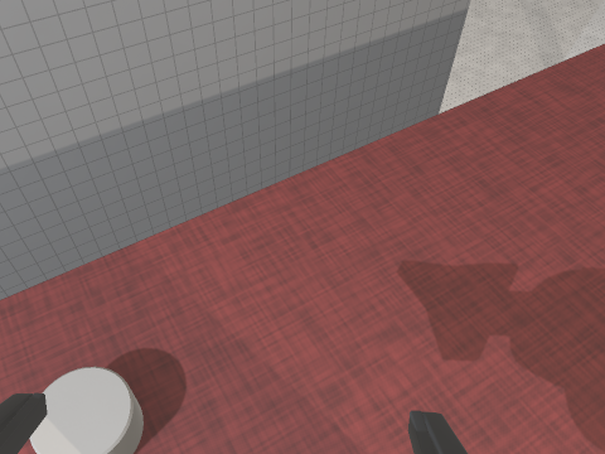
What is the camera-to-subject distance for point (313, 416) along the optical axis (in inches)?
9.24

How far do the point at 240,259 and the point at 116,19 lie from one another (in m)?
0.253

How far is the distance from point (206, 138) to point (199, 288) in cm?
31.3

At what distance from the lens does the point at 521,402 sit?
0.242 metres

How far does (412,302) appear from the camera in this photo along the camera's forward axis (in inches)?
10.77

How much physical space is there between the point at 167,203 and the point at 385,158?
1.066 feet

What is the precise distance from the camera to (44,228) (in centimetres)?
52.3

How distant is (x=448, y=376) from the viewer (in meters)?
0.249

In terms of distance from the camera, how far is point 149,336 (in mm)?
257

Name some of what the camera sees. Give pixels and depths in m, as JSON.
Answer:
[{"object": "cylinder", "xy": [90, 415], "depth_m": 0.210}]

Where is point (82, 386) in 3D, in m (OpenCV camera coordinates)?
(-0.091, 0.066, 0.218)

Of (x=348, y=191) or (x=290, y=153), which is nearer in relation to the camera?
(x=348, y=191)

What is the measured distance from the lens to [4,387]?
0.239 metres

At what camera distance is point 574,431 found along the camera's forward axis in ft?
0.768

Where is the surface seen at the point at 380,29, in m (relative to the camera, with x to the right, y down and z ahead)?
(0.085, -0.218, 0.589)

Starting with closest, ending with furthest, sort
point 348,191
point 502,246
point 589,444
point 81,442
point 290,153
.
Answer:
point 81,442, point 589,444, point 502,246, point 348,191, point 290,153

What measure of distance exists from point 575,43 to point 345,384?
7.634 ft
